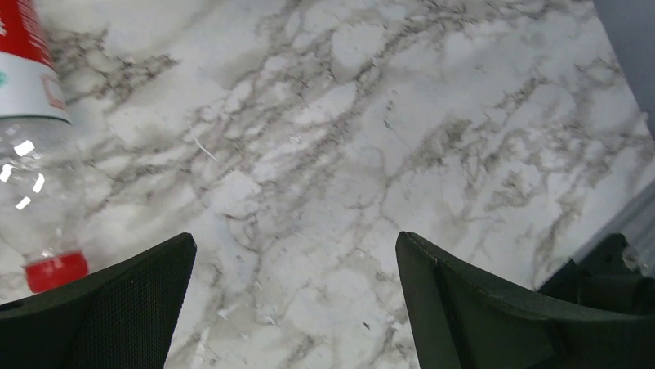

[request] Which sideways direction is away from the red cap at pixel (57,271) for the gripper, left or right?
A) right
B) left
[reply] A) right
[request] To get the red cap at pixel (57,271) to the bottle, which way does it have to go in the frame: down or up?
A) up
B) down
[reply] A) up
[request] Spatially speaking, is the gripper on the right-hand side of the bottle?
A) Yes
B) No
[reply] A) Yes
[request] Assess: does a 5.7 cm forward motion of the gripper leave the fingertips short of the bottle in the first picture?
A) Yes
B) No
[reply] A) Yes
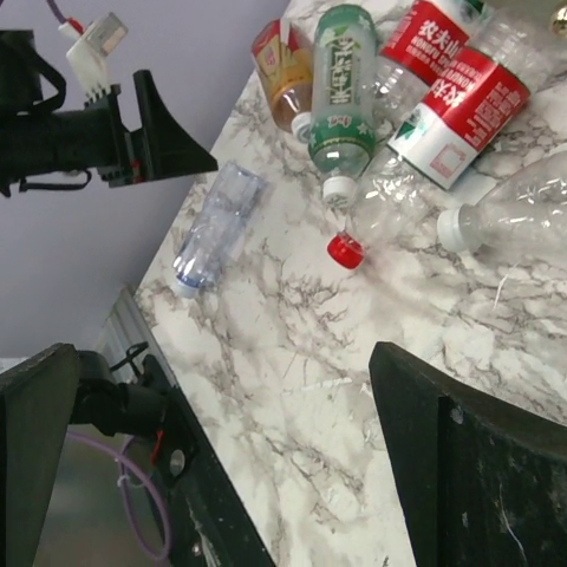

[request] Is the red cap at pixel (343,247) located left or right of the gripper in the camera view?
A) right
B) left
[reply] A) right
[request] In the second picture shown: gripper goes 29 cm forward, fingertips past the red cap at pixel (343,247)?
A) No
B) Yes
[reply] B) Yes
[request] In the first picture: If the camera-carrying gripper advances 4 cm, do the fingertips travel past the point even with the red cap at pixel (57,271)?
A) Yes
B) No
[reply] A) Yes
